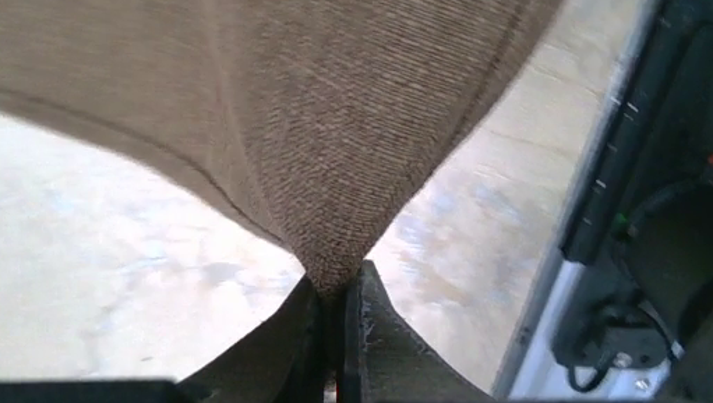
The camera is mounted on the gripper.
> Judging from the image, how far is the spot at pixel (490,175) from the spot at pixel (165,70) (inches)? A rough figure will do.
roughly 6 in
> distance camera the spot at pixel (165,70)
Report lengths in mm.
roughly 241 mm
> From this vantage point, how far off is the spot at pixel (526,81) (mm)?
roughly 257 mm
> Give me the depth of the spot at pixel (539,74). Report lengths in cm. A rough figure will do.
roughly 26 cm
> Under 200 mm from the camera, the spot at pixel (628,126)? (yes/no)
no
